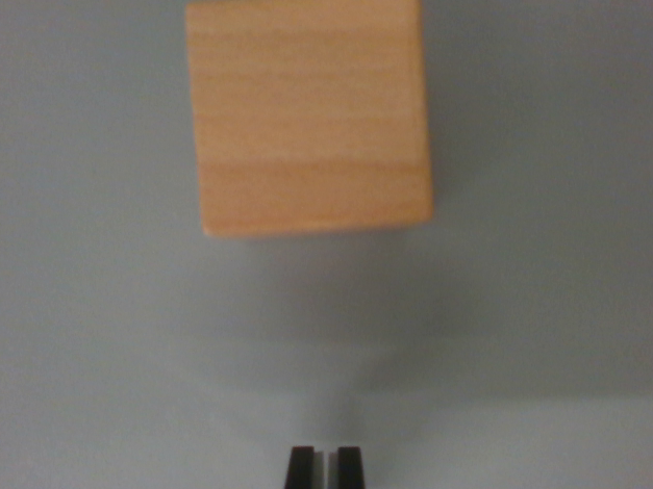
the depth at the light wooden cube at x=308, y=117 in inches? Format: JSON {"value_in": 4.7}
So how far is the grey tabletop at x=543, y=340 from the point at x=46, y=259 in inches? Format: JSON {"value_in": 5.1}
